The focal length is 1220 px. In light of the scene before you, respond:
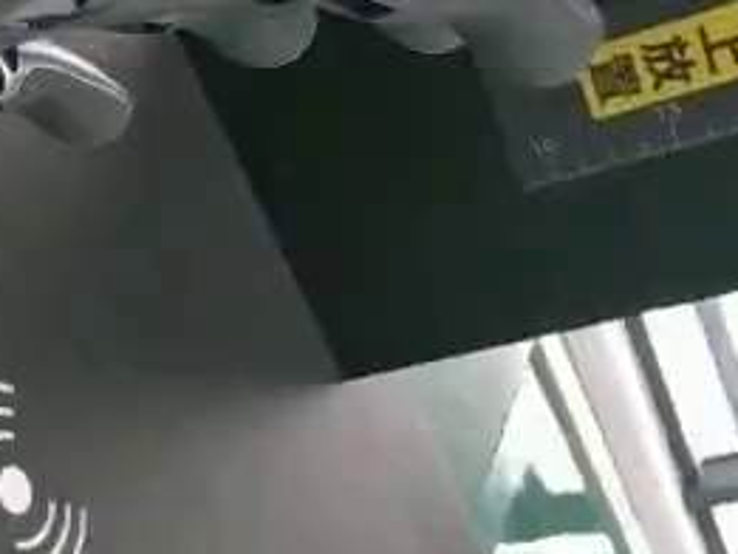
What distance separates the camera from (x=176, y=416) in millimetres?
364

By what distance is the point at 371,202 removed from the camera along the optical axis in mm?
417

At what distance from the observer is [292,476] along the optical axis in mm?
412

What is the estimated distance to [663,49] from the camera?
36.3 centimetres

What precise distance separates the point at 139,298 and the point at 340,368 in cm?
11.3

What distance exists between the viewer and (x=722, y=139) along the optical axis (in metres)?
0.37

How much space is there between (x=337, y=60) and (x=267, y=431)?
12.4cm

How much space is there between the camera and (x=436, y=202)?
0.41m

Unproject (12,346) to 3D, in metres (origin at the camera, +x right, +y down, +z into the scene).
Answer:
(-0.093, 0.018, 0.311)

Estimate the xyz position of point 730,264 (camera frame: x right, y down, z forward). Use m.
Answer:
(0.111, -0.003, 0.382)

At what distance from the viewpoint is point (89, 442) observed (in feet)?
1.07

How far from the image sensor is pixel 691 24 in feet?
1.17

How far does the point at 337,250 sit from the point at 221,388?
2.83 inches

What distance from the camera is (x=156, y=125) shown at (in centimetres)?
39.3

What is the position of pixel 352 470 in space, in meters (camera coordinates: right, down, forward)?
(-0.007, 0.073, 0.450)
